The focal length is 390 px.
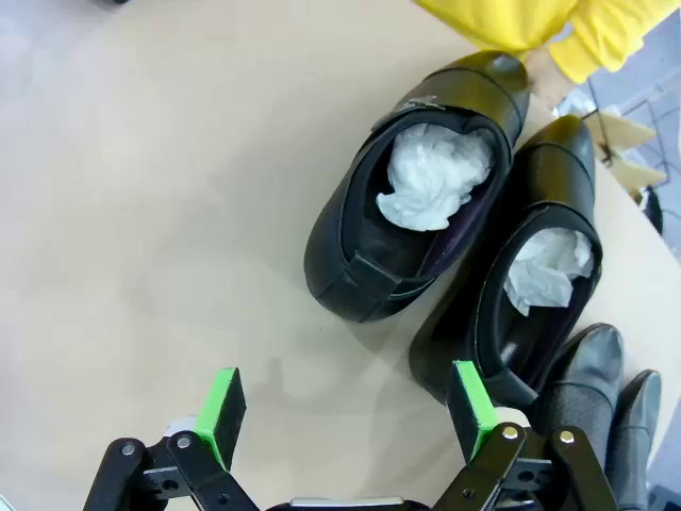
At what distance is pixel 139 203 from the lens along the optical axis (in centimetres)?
24.8

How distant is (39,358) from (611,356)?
0.448 metres

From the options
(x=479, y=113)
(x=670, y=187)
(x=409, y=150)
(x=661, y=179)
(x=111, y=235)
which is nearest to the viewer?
(x=479, y=113)

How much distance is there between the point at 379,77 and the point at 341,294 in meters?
0.199

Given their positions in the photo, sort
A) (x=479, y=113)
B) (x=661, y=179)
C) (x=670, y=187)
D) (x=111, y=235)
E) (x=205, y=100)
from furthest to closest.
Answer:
(x=670, y=187) → (x=661, y=179) → (x=205, y=100) → (x=111, y=235) → (x=479, y=113)

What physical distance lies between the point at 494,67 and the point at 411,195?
152 mm

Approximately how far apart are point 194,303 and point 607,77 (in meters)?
1.919

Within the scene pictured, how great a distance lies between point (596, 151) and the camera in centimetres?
114.5

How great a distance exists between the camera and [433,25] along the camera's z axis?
31.4cm

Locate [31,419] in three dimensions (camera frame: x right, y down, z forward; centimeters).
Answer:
(-23.6, 12.0, 20.9)

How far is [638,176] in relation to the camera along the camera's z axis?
1.132 metres

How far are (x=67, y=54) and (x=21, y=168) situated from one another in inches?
4.55

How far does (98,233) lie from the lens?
240 millimetres

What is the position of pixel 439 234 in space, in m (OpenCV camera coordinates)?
(0.060, -0.017, 0.226)

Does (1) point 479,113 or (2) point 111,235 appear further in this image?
(2) point 111,235

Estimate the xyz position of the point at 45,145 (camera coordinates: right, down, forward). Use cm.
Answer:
(-24.2, -9.7, 24.0)

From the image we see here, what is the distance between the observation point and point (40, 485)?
200 millimetres

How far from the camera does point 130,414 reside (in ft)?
0.739

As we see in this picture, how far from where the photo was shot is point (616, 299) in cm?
30.2

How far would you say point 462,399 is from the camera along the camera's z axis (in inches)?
4.49

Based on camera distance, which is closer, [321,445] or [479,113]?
[479,113]

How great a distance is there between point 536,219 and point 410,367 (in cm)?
13.1
